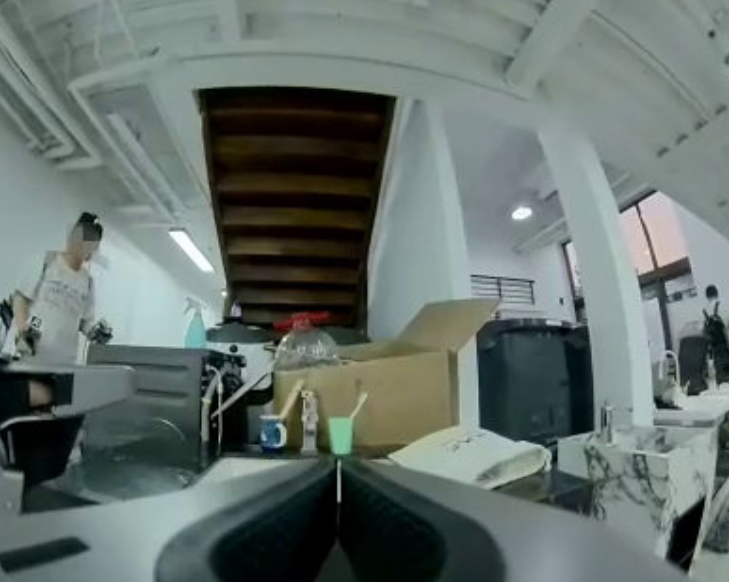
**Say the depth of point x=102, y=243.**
208.2 centimetres

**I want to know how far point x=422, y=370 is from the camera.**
84.0 centimetres

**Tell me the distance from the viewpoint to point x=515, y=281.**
632.2 centimetres

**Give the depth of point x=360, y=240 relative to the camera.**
243.1 centimetres

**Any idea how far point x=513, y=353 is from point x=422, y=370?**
65.5 centimetres

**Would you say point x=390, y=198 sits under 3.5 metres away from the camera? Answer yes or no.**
yes

